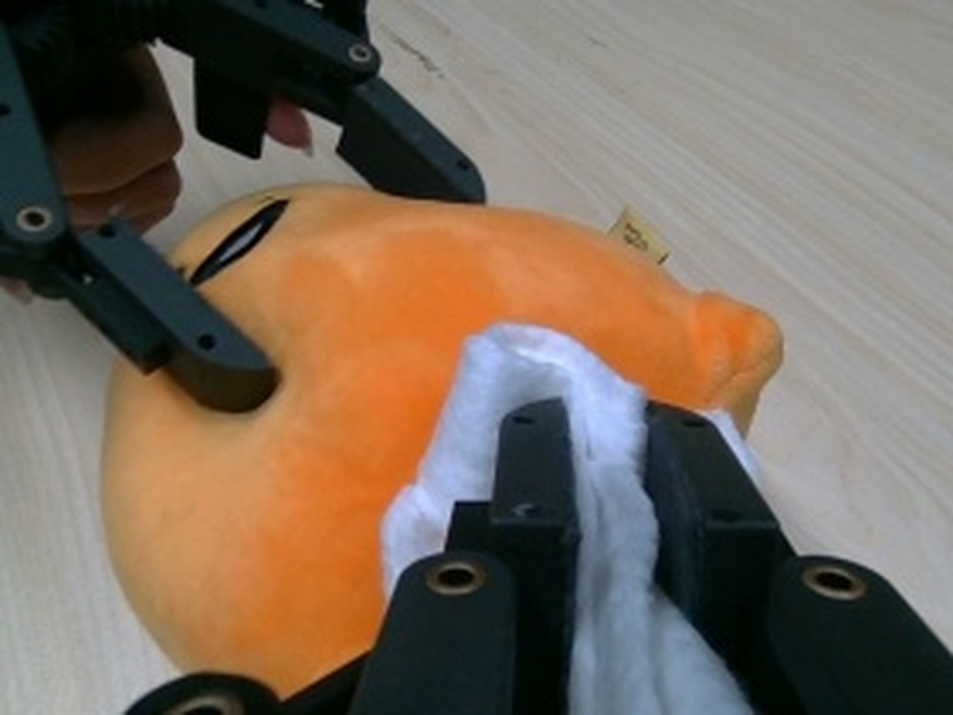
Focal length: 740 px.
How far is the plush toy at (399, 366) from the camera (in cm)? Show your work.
Real size ≈ 10.7 cm
Endpoints: (108, 539), (610, 242)
Size in pixels = sqrt((610 - 108)^2 + (539 - 242)^2) = 583 px
Depth = focal length * real size / size in pixels = 740 * 10.7 / 583 = 13.6 cm
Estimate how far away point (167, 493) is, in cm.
13.1
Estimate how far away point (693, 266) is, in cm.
26.9
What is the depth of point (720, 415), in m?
0.109
